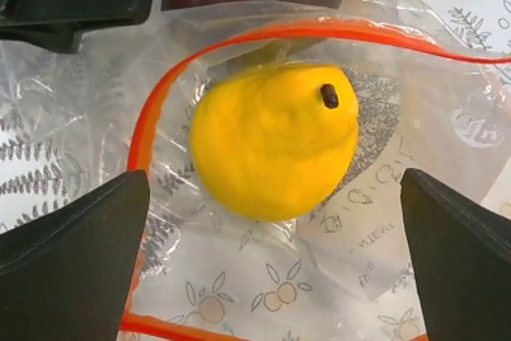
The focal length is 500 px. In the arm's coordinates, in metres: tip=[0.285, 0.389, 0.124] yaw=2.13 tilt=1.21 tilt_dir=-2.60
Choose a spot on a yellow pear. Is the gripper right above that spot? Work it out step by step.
Yellow pear: at (272, 140)
Spot straight below the gripper: (271, 213)
Error right in the image ≈ 0.000 m
Error up in the image ≈ 0.024 m
Image right, in the arm's axes = (cos(yaw), sin(yaw)) = (cos(2.13), sin(2.13)) = (-0.531, 0.848)
Image up, in the arm's axes = (-sin(yaw), cos(yaw)) = (-0.848, -0.531)
Move = error right × image right + error up × image up = 0.000 × (-0.531, 0.848) + 0.024 × (-0.848, -0.531) = (-0.020, -0.013) m
New position = tip + move = (0.285, 0.389) + (-0.020, -0.013) = (0.265, 0.376) m
Distance to move = √((-0.020)² + (-0.013)²) = 0.024 m
Lined up (within 0.02 m)? 0.024 ≥ 0.02, so no
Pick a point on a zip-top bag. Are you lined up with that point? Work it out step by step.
Zip-top bag: at (444, 125)
Spot straight below the gripper: (271, 213)
Error right in the image ≈ 0.091 m
Error up in the image ≈ 0.051 m
Image right, in the arm's axes = (cos(yaw), sin(yaw)) = (cos(2.13), sin(2.13)) = (-0.531, 0.848)
Image up, in the arm's axes = (-sin(yaw), cos(yaw)) = (-0.848, -0.531)
Move = error right × image right + error up × image up = 0.091 × (-0.531, 0.848) + 0.051 × (-0.848, -0.531) = (-0.092, 0.050) m
New position = tip + move = (0.285, 0.389) + (-0.092, 0.050) = (0.193, 0.439) m
Distance to move = √((-0.092)² + 0.050²) = 0.105 m
Lined up (within 0.02 m)? 0.105 ≥ 0.02, so no
